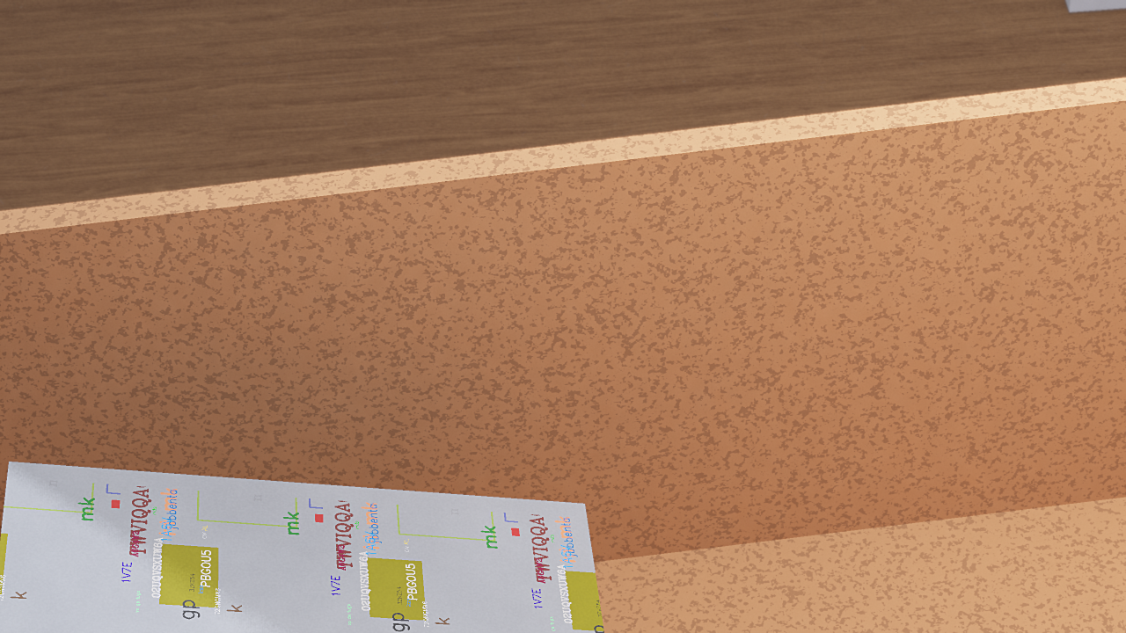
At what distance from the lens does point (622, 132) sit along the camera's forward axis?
8.406 ft

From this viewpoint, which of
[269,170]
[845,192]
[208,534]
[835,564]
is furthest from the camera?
[269,170]

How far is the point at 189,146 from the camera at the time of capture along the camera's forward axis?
260.7 centimetres

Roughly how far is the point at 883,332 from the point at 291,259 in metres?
0.190

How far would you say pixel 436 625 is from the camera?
2.079 feet

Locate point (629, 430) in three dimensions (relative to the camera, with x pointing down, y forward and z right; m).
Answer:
(0.037, 0.754, 0.022)

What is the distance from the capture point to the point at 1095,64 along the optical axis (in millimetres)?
2590

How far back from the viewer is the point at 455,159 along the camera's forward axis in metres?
0.692

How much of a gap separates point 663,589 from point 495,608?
14.6 centimetres

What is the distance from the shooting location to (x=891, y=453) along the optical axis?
77.2cm

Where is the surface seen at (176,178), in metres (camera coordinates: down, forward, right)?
(-0.152, 2.561, -0.427)

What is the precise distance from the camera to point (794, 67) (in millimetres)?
2633

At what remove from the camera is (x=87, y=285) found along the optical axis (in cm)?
69.6

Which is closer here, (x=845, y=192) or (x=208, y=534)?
(x=208, y=534)

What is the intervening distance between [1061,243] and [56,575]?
0.321 metres

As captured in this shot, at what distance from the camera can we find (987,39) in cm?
264.6

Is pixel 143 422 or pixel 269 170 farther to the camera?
pixel 269 170

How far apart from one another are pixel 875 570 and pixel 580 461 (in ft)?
0.354

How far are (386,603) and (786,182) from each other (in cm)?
17.6

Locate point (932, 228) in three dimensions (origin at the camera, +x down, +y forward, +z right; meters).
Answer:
(-0.027, 0.713, 0.114)

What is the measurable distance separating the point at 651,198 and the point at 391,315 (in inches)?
3.50

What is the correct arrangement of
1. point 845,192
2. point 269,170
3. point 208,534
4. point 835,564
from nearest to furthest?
point 208,534 → point 845,192 → point 835,564 → point 269,170

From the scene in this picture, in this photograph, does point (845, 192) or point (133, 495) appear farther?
point (845, 192)
